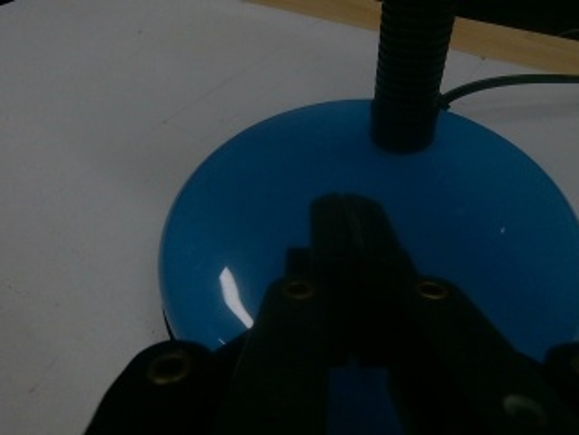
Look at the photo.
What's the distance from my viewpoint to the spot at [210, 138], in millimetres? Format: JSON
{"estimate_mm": 204}
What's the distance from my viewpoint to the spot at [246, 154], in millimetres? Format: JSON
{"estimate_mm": 151}
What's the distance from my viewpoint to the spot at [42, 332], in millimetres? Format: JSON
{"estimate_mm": 137}
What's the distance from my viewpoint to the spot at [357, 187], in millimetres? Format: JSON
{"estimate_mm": 133}
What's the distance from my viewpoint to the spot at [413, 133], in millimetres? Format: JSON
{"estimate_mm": 139}
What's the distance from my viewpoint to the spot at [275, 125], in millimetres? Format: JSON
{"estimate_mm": 162}
